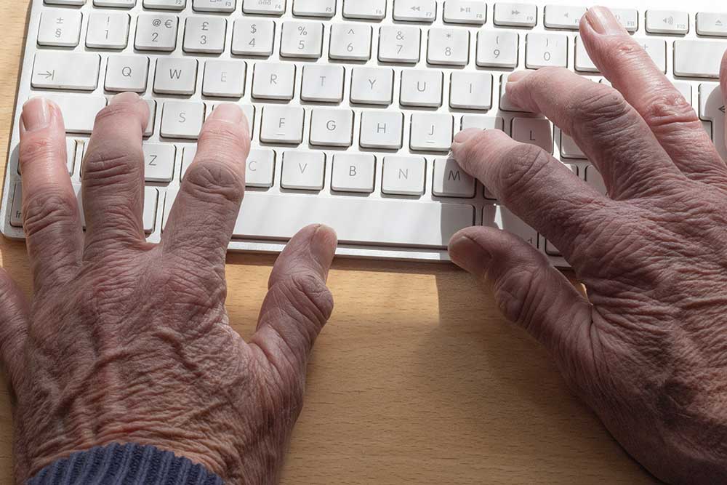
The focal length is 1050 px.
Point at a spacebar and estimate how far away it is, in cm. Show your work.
Pixel: (352, 219)
Edge pixels: (167, 209), (472, 224)
Size in pixels = √((472 − 167)² + (224 − 209)²) = 305 px
Actual size ≈ 11.0 cm
Depth = focal length × actual size / size in pixels = 1050 × 11.0 / 305 = 37.9 cm
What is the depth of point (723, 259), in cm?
36.2
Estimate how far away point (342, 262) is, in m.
0.386
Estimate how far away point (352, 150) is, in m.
0.383
